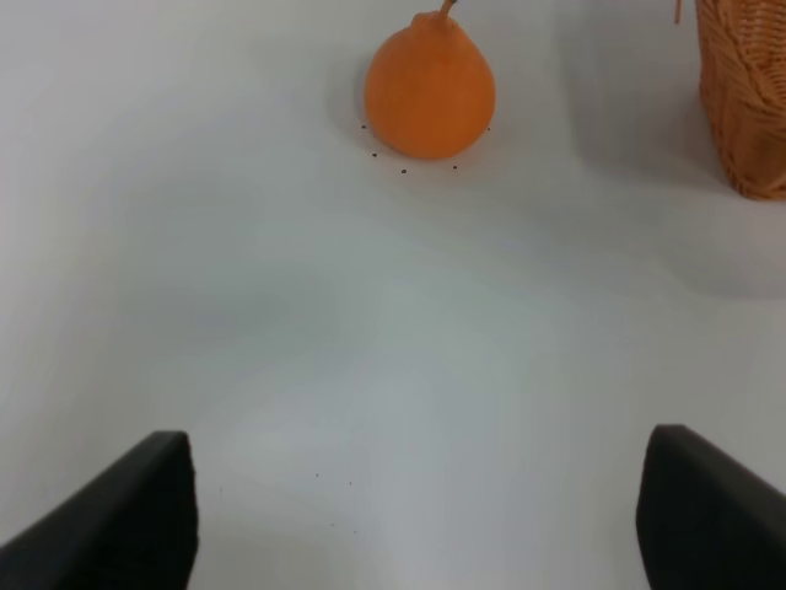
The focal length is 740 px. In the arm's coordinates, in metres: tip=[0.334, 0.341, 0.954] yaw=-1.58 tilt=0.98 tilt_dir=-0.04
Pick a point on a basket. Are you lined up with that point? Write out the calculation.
Basket: at (744, 98)
Spot straight below the gripper: below the image
Gap right in the image ≈ 0.202 m
Gap up in the image ≈ 0.282 m
Image right, in the arm's axes = (cos(yaw), sin(yaw)) = (cos(-1.58), sin(-1.58)) = (-0.009, -1.000)
Image up, in the arm's axes = (-sin(yaw), cos(yaw)) = (1.000, -0.009)
Move = gap right × image right + gap up × image up = 0.202 × (-0.009, -1.000) + 0.282 × (1.000, -0.009) = (0.280, -0.205) m
Goal = tip + move = (0.334, 0.341) + (0.280, -0.205) = (0.614, 0.136) m
Length of the move = √(0.280² + (-0.205)²) = 0.347 m
Lined up (within 0.02 m)? 0.347 ≥ 0.02, so no
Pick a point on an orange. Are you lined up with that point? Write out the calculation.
Orange: at (430, 89)
Spot straight below the gripper: below the image
Gap right in the image ≈ 0.027 m
Gap up in the image ≈ 0.307 m
Image right, in the arm's axes = (cos(yaw), sin(yaw)) = (cos(-1.58), sin(-1.58)) = (-0.009, -1.000)
Image up, in the arm's axes = (-sin(yaw), cos(yaw)) = (1.000, -0.009)
Move = gap right × image right + gap up × image up = 0.027 × (-0.009, -1.000) + 0.307 × (1.000, -0.009) = (0.307, -0.030) m
Goal = tip + move = (0.334, 0.341) + (0.307, -0.030) = (0.641, 0.311) m
Length of the move = √(0.307² + (-0.030)²) = 0.308 m
Lined up (within 0.02 m)? 0.308 ≥ 0.02, so no
